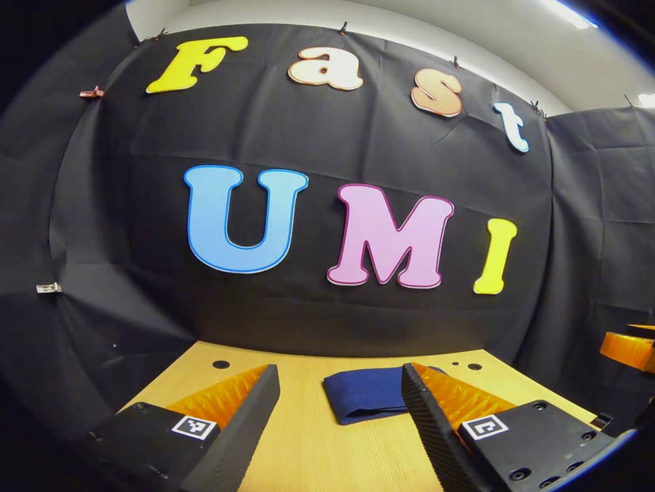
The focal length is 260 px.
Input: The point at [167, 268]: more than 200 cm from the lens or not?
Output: No.
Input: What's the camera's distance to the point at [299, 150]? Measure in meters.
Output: Roughly 0.749 m.
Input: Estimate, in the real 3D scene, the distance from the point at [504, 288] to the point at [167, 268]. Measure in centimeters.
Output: About 130.0 cm apart.
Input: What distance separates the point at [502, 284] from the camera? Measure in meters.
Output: Maybe 0.862 m.
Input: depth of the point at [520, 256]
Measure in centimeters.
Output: Approximately 85.7 cm.
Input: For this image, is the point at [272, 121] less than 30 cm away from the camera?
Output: No.
